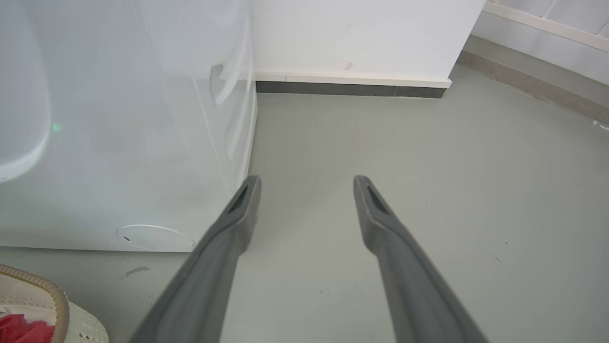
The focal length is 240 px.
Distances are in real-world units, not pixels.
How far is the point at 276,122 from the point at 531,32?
1.252m

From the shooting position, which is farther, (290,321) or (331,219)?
(331,219)

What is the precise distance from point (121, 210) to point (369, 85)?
30.81 inches

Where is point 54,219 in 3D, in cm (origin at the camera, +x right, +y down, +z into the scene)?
(-36.5, 7.5, 32.5)

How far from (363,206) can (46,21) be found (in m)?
0.221

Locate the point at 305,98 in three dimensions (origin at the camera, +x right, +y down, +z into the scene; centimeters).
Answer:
(0.8, -25.0, 83.8)

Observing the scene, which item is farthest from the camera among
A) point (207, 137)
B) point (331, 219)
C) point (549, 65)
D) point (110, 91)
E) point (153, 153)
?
point (549, 65)

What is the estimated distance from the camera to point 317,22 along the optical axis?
0.680 m

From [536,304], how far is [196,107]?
2.176ft

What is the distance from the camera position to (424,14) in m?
0.660

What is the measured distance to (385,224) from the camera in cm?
8.3

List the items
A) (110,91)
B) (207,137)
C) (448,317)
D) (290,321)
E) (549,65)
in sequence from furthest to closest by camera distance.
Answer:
(549,65) > (290,321) > (207,137) > (110,91) > (448,317)

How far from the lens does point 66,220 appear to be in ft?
1.072

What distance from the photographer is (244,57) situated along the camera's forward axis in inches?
21.15

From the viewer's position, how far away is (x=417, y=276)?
66 mm

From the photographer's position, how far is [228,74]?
1.262 feet

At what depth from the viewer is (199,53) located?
0.251m

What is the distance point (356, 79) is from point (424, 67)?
231 mm

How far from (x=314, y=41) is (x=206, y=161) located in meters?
0.602

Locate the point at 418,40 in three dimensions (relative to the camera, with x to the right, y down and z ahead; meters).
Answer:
(0.355, -0.397, 0.713)

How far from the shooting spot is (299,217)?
52.3 cm

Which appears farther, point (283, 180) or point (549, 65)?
point (549, 65)

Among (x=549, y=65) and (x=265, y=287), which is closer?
(x=265, y=287)
